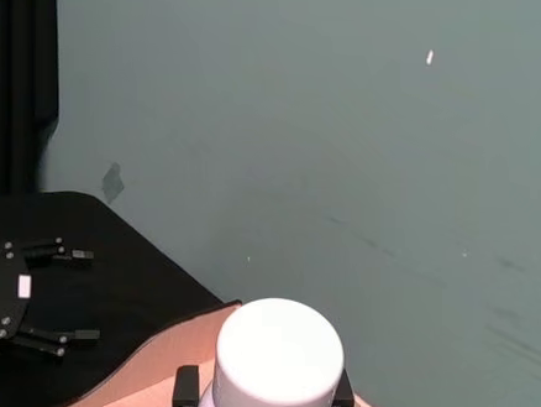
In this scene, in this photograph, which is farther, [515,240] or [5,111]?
[5,111]

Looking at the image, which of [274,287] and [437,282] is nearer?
[437,282]

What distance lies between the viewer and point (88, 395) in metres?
0.32

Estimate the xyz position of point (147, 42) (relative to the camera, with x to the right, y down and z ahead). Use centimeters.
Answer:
(-18.2, -23.7, 72.0)

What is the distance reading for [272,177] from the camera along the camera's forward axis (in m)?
0.58

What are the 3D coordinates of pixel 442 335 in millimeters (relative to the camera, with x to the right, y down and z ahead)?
(162, 125, 462)

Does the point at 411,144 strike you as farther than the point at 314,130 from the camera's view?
No

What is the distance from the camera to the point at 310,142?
0.54 meters

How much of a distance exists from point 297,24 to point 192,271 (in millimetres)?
369

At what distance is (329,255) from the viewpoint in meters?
0.54

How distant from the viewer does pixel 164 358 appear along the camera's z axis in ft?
1.20

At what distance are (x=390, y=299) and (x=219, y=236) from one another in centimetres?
25.8

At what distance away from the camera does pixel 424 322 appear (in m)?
0.47

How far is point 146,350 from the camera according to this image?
1.133 feet

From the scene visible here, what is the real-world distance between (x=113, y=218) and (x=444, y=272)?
554mm

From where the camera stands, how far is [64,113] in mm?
923

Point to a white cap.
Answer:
[279, 369]

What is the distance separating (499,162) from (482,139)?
2.4cm
